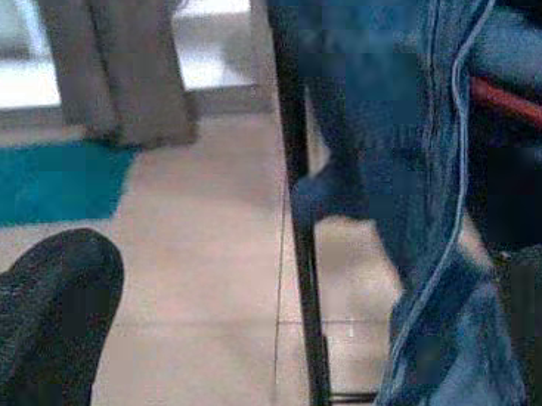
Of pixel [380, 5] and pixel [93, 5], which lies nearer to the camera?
Pixel [380, 5].

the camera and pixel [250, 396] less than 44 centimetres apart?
No.

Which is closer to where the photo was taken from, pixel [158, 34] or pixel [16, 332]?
Pixel [16, 332].

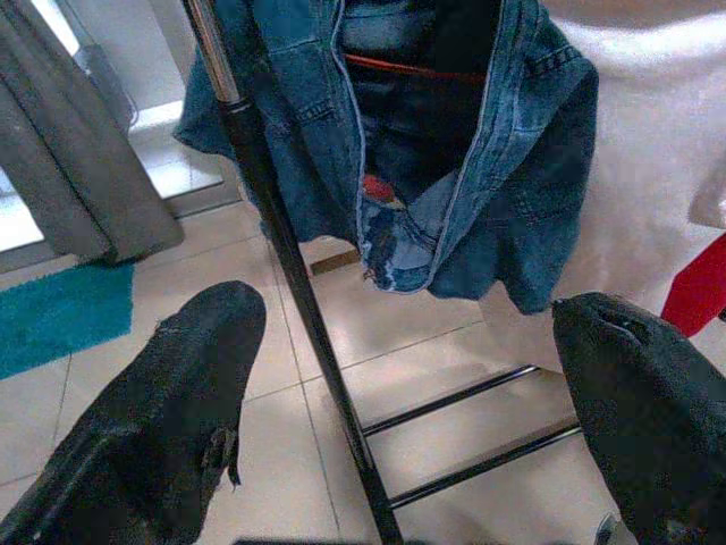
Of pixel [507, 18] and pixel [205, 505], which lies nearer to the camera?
Pixel [205, 505].

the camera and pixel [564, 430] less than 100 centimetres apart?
Yes.

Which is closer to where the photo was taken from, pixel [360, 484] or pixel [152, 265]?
Pixel [360, 484].

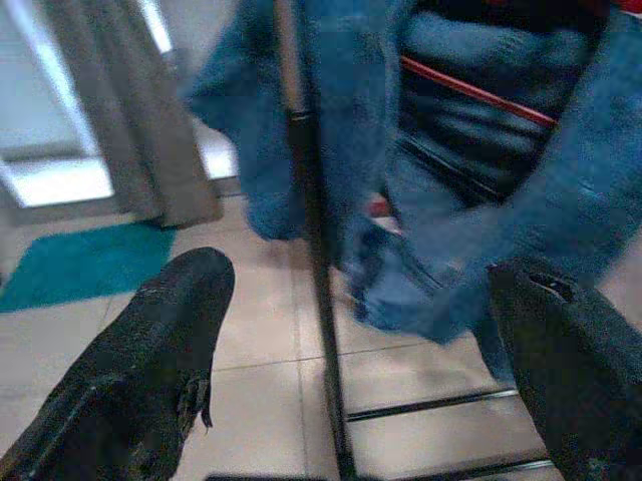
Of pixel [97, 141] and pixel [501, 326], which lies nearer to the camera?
Pixel [501, 326].

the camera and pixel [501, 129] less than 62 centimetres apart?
Yes.

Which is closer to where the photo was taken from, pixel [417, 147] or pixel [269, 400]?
Pixel [417, 147].

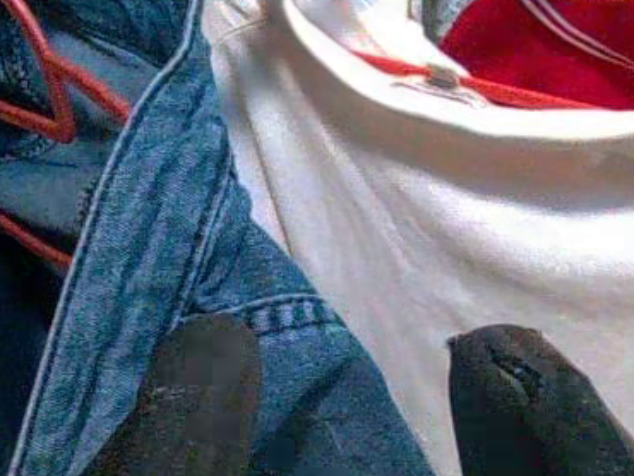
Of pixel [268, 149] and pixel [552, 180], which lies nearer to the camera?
Pixel [552, 180].

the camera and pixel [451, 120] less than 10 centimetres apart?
No.

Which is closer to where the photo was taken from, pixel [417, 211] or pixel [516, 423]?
Pixel [516, 423].

